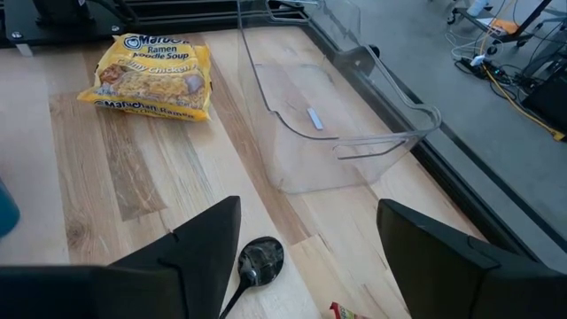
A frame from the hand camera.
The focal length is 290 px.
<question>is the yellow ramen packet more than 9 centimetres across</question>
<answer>yes</answer>
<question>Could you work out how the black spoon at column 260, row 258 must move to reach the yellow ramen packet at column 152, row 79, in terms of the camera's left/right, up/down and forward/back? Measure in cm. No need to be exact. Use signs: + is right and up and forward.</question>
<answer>(-13, 18, 6)</answer>
